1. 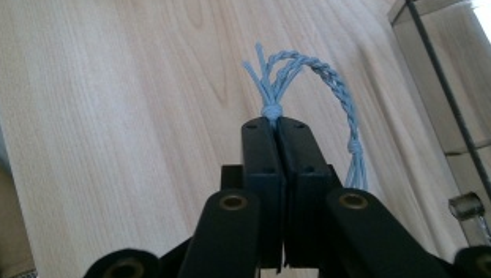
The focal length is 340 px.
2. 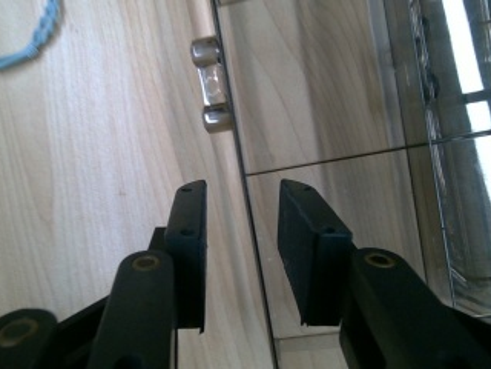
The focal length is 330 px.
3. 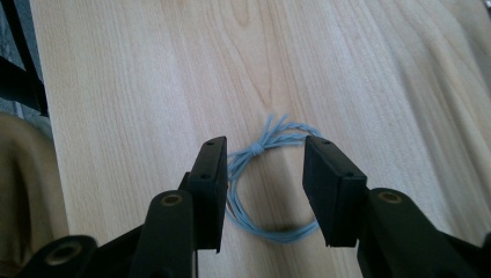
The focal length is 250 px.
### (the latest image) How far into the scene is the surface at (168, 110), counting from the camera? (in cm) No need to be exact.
14 cm

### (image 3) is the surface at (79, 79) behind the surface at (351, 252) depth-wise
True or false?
true

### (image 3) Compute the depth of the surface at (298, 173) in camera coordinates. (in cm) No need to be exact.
13 cm

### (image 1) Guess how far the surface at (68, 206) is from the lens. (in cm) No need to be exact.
19 cm

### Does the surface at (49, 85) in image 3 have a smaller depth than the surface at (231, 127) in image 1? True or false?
true

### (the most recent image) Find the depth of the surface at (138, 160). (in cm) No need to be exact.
14 cm

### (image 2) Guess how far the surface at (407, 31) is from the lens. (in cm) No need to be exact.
17 cm

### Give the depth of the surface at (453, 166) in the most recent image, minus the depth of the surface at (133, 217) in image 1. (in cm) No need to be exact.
-7 cm

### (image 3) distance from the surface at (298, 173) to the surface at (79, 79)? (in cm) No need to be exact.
14 cm

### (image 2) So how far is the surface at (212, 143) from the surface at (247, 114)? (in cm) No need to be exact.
2 cm

